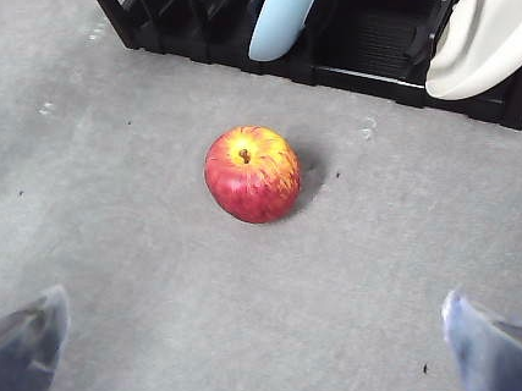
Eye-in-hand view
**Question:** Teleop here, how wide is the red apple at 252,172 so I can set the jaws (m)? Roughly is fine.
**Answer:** 0.07 m

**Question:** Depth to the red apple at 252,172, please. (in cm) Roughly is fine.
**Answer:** 40 cm

